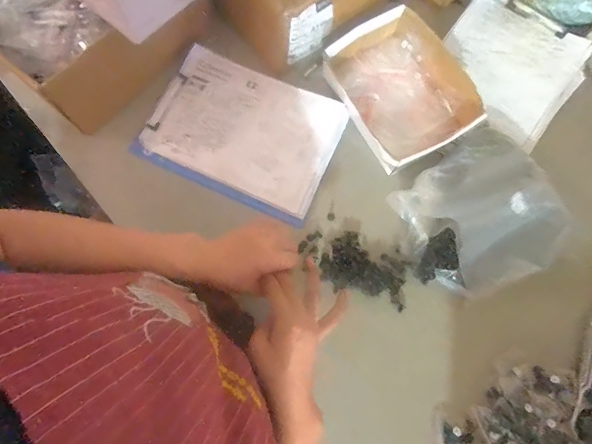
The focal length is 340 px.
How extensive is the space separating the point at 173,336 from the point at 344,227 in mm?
347

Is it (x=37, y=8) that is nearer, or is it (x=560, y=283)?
(x=37, y=8)

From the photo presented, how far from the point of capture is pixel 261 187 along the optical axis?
1.844 ft

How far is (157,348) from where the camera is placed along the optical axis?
251 mm

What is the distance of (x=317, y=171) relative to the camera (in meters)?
0.57

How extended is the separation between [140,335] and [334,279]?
33.0 centimetres

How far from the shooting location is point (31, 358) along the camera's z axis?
174 millimetres

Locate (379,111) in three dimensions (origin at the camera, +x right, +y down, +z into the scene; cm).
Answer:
(13.7, -18.6, 59.2)

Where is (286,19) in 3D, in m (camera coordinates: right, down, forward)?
(-0.015, -0.293, 0.496)

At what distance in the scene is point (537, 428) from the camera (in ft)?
1.64

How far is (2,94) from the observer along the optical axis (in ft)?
1.66

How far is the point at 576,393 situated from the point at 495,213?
27.2cm

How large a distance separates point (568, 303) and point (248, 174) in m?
0.66

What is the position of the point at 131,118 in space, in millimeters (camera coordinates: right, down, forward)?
(-281, -177, 563)

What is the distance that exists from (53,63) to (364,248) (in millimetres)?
547

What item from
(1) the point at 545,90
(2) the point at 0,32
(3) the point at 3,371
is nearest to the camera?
(3) the point at 3,371

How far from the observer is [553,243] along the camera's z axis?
51.0 centimetres

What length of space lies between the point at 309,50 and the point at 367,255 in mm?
359

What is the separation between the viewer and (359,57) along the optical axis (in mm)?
614

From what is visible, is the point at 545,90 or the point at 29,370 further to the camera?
the point at 545,90

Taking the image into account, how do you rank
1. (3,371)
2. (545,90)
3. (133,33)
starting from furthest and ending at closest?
(545,90), (133,33), (3,371)

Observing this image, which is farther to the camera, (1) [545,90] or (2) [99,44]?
(1) [545,90]

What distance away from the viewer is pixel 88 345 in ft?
0.67
